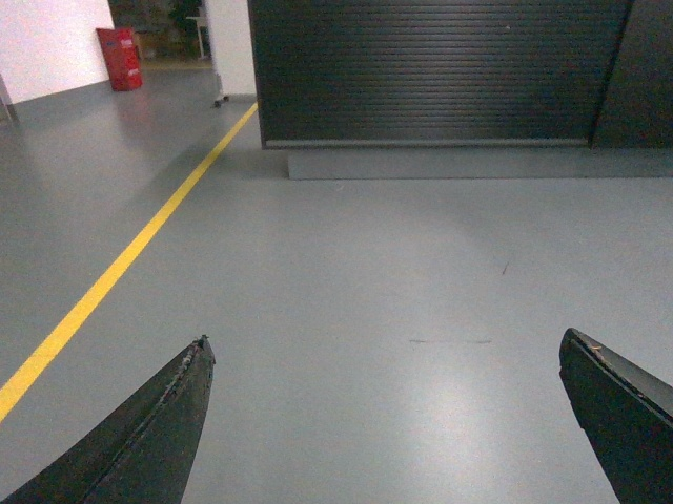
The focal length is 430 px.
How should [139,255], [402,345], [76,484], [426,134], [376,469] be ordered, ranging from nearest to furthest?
1. [76,484]
2. [376,469]
3. [402,345]
4. [139,255]
5. [426,134]

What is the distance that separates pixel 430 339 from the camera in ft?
3.005

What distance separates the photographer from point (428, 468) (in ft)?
2.190

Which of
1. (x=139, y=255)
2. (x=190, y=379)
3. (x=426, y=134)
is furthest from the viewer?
(x=426, y=134)

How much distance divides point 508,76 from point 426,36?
0.323m

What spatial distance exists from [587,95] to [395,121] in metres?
0.684

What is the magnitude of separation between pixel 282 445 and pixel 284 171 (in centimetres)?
140.7

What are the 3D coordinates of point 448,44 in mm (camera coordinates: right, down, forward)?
(346, -737, 1428)

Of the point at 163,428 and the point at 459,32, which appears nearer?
the point at 163,428

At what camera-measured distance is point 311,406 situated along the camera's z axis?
766 millimetres

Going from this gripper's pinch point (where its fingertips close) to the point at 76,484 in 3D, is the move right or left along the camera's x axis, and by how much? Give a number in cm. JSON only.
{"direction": "left", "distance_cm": 4.8}

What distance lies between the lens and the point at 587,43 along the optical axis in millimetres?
1419

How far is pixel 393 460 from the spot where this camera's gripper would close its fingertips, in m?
0.655

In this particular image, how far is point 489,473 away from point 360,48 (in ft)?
4.336

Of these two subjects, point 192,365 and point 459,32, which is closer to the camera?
point 192,365

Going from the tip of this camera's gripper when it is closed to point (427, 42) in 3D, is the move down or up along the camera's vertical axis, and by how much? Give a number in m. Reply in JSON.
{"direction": "up", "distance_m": 0.764}

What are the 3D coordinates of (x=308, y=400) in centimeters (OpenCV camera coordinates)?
(-6.9, 25.6, 77.8)

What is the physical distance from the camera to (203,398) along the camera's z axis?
9.4cm

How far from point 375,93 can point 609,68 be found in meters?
0.810

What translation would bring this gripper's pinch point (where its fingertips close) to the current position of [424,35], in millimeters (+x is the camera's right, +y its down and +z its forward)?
(253, -783, 1311)

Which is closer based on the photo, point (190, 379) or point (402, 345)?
point (190, 379)

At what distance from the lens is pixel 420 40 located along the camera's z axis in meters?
1.419

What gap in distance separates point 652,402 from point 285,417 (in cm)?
73.6

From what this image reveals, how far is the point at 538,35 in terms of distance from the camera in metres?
1.411

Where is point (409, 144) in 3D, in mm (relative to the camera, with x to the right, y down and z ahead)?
(237, -440, 1586)

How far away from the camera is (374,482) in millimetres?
646

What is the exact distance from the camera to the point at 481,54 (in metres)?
1.441
